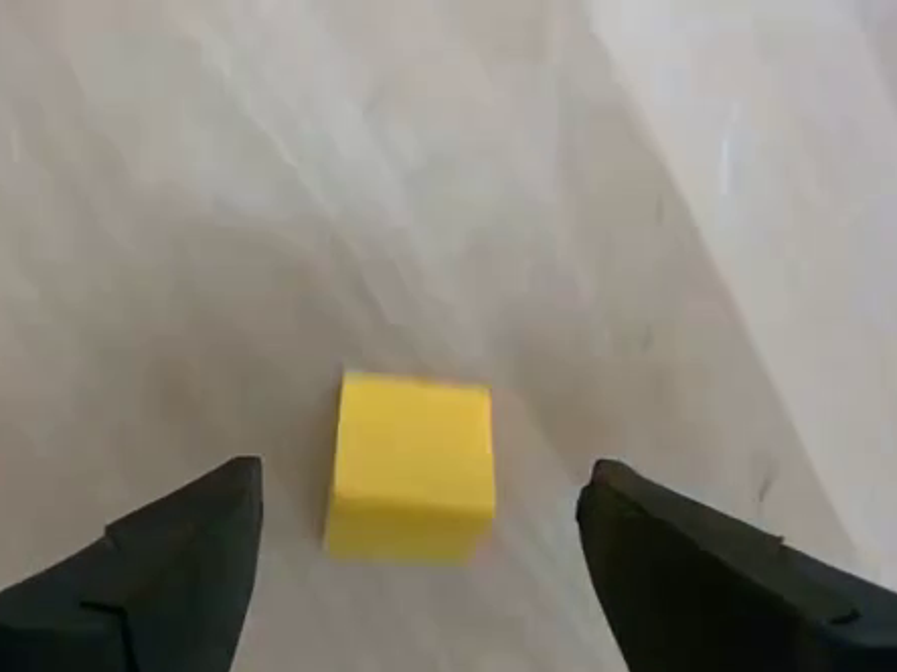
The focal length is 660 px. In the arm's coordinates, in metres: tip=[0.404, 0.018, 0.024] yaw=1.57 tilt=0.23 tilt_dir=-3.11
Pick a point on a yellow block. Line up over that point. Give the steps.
Yellow block: pixel (412, 466)
Where the gripper would land: (417, 453)
Error right in the image: about -0.001 m
Error up in the image: about -0.003 m
Image right, in the arm's axes = (cos(yaw), sin(yaw)) = (cos(1.57), sin(1.57)) = (0.001, 1.000)
Image up, in the arm's axes = (-sin(yaw), cos(yaw)) = (-1.000, 0.001)
Move = error right * image right + error up * image up = -0.001 * (0.001, 1.000) + (-0.003) * (-1.000, 0.001) = (0.003, -0.001) m
New position = tip + move = (0.404, 0.018) + (0.003, -0.001) = (0.407, 0.017) m
Distance to move = sqrt(0.003^2 + (-0.001)^2) = 0.003 m
Lined up already (within 0.02 m)? 0.003 < 0.02, so yes
